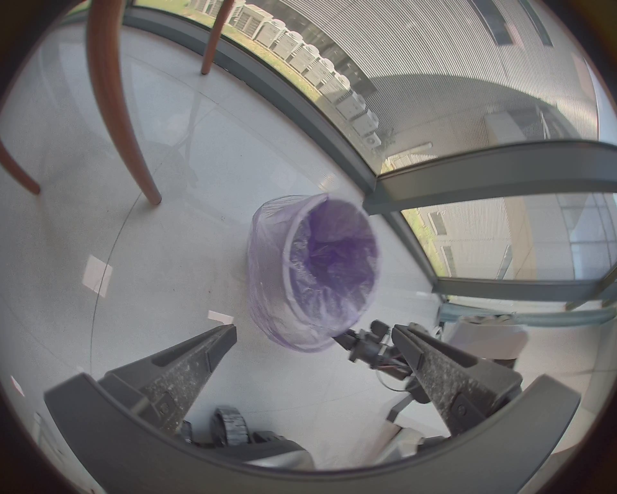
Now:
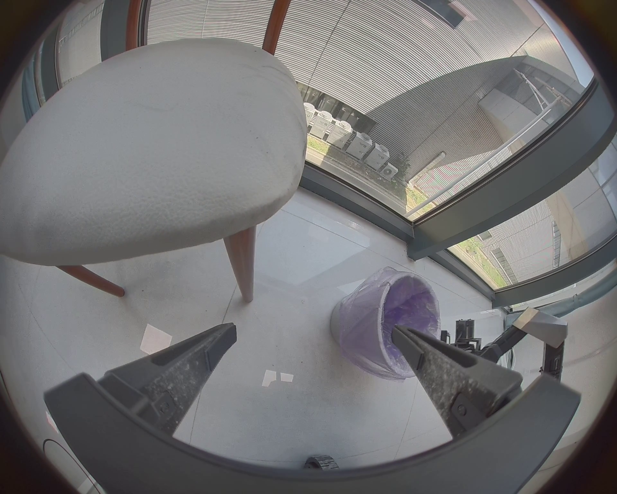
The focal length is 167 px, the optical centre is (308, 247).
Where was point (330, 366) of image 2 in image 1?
[243, 303]
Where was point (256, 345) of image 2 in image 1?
[156, 261]
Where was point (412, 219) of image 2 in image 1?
[378, 173]
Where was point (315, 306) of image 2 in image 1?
[237, 227]
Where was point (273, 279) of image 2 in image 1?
[192, 184]
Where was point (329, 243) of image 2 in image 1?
[274, 161]
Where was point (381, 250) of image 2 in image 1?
[334, 190]
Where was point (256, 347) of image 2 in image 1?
[156, 263]
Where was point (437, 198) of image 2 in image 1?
[412, 155]
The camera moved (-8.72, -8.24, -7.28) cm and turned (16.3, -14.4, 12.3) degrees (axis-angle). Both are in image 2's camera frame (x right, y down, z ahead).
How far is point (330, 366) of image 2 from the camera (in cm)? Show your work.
Same point in image 1: (243, 303)
Lens distortion: too large to triangulate
Depth ≈ 42.9 cm
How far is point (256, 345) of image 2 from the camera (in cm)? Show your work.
Same point in image 1: (156, 261)
Lens distortion: too large to triangulate
Depth ≈ 38.5 cm
